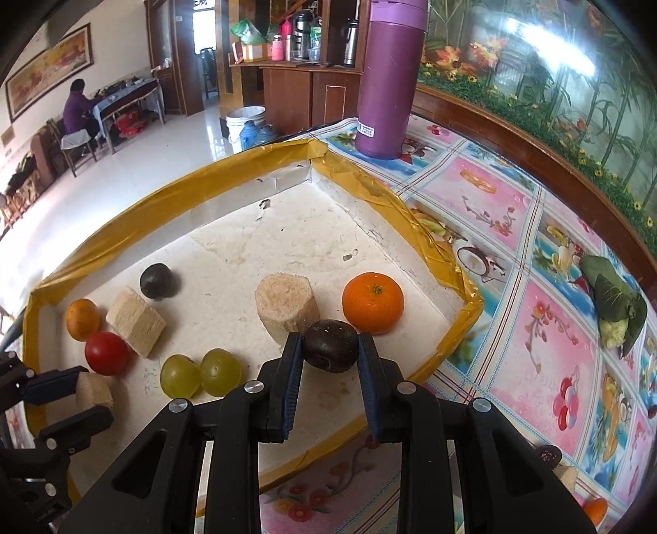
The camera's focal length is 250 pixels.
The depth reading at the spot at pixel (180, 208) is 16.8 centimeters.
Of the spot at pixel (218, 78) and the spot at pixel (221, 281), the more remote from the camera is the spot at pixel (218, 78).
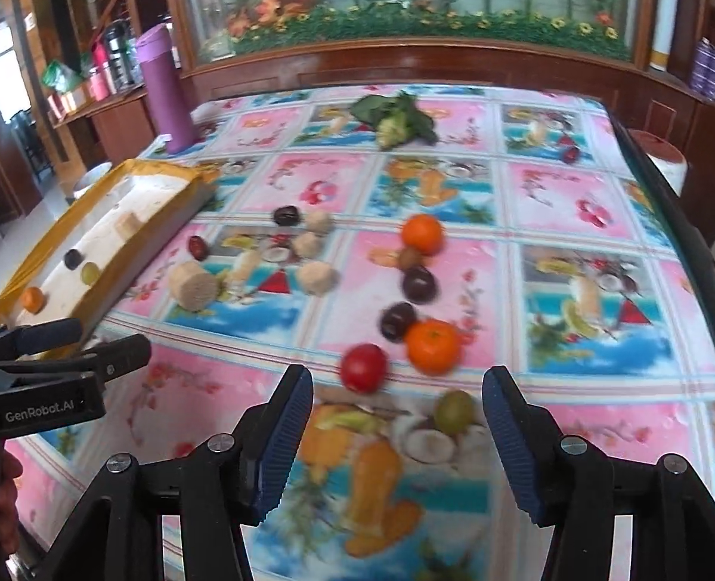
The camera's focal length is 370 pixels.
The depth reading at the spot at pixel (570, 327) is 23.0 centimeters.
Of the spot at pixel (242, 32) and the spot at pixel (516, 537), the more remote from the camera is the spot at pixel (242, 32).
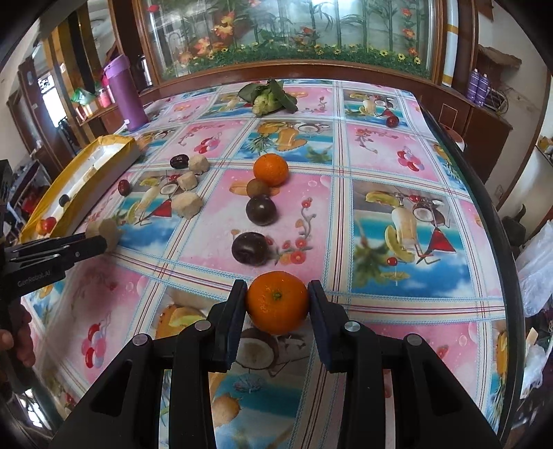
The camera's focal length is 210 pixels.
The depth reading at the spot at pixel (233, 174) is 23.6 centimeters.
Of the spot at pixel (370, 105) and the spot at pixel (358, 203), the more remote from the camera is the spot at pixel (370, 105).
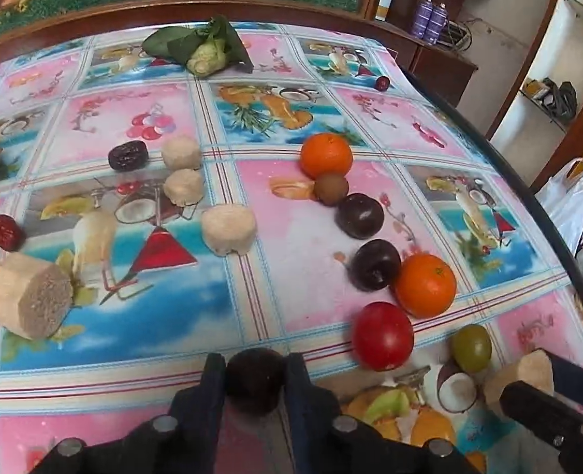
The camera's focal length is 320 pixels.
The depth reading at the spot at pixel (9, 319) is 8.9 centimeters.
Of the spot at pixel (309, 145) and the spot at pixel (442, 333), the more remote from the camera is the spot at pixel (309, 145).
